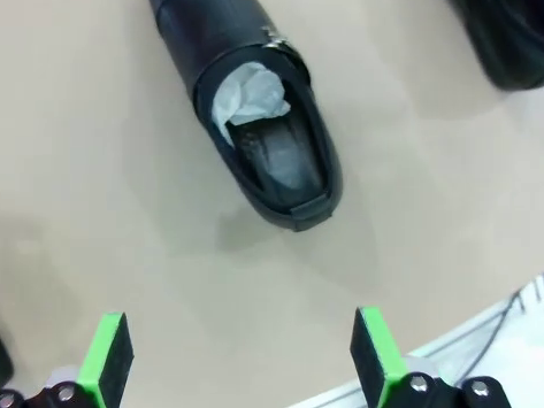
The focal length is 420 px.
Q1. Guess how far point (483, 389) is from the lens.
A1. About 0.090 metres.

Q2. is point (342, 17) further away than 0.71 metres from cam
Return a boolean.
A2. False

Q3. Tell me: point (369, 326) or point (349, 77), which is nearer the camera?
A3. Point (369, 326).

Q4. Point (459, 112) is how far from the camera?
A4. About 0.347 metres.

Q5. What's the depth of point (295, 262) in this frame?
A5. About 0.357 metres.

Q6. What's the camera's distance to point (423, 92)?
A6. About 0.346 metres.

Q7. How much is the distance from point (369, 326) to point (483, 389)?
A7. About 0.042 metres.

